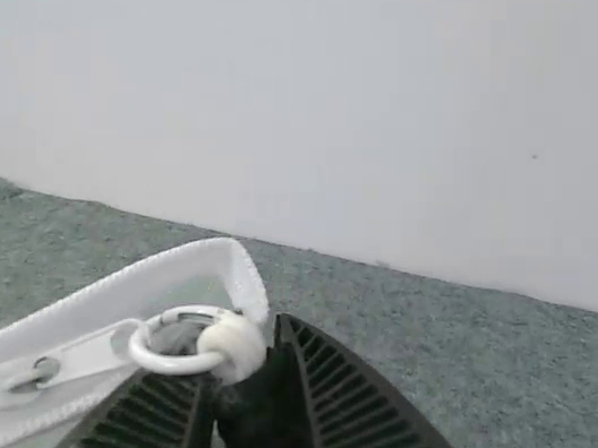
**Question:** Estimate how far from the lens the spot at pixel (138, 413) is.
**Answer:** 9.3 cm

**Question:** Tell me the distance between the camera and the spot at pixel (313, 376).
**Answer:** 10.5 cm

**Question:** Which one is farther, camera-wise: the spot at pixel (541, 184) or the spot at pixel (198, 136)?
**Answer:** the spot at pixel (198, 136)

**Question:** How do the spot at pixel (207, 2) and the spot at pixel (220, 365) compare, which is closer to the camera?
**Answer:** the spot at pixel (220, 365)

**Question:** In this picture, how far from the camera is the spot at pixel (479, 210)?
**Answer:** 42.7 cm

